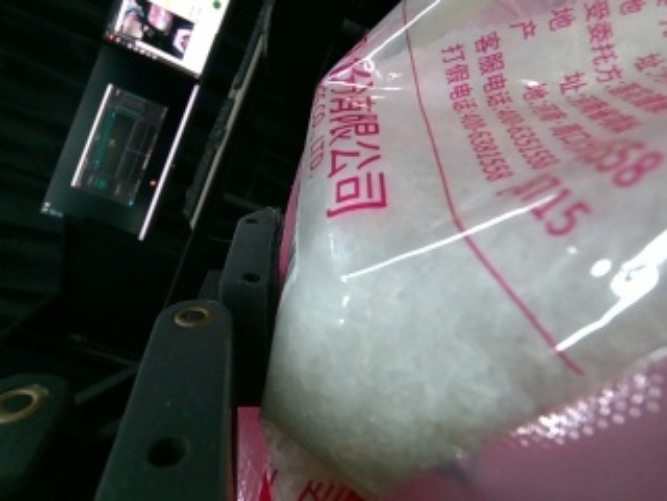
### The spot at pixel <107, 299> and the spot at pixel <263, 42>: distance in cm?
About 124 centimeters

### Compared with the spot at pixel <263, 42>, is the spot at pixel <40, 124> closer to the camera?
No

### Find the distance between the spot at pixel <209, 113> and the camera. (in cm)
About 168 centimeters

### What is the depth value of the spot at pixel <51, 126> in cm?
About 187 centimeters

